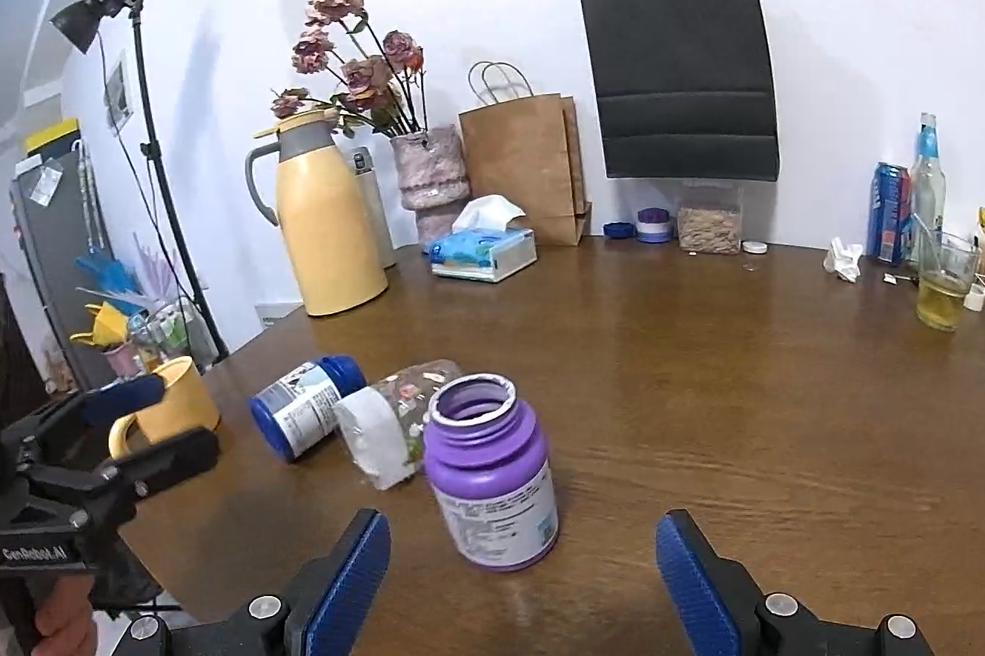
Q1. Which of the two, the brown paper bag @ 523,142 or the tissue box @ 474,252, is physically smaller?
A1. tissue box

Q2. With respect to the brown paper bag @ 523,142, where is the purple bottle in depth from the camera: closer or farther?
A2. closer

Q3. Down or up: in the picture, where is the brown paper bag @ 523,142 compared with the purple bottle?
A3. up

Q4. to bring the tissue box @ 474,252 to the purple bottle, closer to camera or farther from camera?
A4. closer

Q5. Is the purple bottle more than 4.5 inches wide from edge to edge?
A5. no

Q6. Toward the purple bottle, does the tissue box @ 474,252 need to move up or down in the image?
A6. down

